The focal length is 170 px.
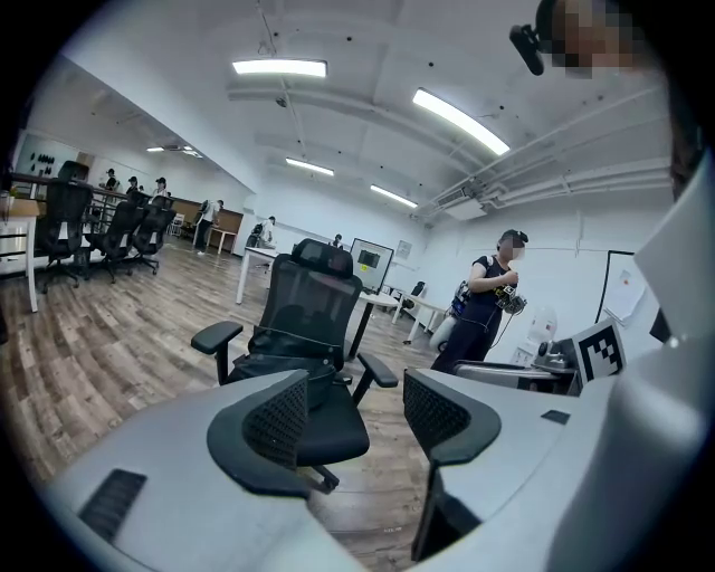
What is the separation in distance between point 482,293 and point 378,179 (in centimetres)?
421.6

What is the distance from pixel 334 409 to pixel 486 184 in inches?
154.32

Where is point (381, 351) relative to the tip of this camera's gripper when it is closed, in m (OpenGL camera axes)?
(0.319, -0.858, -2.081)

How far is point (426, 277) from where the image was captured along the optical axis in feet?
15.323

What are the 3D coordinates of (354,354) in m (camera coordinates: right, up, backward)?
(-0.032, -0.800, -1.832)

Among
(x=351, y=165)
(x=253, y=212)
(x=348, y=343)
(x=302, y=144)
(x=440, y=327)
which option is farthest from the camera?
(x=253, y=212)

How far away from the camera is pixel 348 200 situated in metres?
4.835

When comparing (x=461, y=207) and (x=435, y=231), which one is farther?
(x=435, y=231)

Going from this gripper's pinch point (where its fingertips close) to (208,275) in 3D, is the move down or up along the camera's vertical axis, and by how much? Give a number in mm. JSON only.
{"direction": "up", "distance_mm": 220}

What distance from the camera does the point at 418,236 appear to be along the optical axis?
5127 mm

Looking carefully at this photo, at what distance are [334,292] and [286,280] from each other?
0.903 feet

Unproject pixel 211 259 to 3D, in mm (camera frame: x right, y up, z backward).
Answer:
(-3621, 621, -3389)

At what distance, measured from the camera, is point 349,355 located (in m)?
1.813

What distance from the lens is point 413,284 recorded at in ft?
16.726

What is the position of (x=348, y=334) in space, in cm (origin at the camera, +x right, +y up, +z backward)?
(-13.3, -70.2, -230.1)

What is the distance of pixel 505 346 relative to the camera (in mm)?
1792

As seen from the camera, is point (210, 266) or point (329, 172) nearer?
point (210, 266)

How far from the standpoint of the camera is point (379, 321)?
3.532 metres

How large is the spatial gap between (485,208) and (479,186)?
0.465 m

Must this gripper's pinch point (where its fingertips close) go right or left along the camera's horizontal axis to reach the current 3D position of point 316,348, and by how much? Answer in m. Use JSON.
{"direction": "left", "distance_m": 0.154}

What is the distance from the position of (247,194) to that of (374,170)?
402.2 centimetres

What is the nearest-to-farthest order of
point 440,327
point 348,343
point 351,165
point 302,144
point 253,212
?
point 440,327 → point 348,343 → point 302,144 → point 351,165 → point 253,212

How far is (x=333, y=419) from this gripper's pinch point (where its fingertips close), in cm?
56.6

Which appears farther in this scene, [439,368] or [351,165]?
[351,165]

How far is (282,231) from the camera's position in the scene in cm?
477.6

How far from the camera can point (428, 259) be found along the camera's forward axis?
4.827 metres

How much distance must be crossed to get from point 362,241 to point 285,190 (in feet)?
14.606
